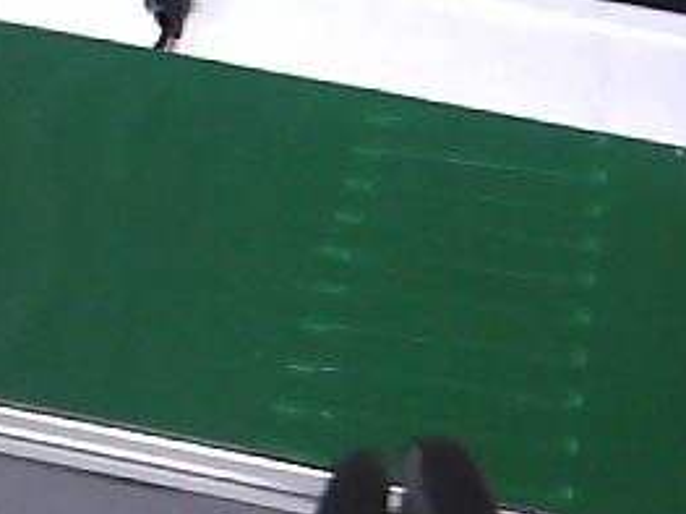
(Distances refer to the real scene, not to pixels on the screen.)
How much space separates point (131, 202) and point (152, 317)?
4.5 centimetres

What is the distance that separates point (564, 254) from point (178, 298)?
11.4cm

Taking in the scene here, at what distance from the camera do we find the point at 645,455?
33.6 centimetres

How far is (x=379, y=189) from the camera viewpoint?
39.6 cm

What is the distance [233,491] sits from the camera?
338mm

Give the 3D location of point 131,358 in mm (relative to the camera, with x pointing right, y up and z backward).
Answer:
(-57, -27, -350)

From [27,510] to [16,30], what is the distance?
0.163m

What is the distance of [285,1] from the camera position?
0.572 meters

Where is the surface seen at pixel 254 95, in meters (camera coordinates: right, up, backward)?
(-0.029, 0.053, -0.423)

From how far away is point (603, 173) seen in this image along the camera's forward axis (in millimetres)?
404

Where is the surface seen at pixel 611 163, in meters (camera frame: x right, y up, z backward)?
(0.086, 0.030, -0.408)

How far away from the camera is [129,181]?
39.5 centimetres

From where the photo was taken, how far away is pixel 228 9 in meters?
0.567

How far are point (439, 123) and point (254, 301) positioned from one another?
0.312ft

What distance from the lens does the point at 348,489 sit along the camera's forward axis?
0.104m

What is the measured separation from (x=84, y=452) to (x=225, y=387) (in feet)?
0.130

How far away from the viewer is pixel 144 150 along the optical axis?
0.403 metres

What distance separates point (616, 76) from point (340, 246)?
8.59 inches
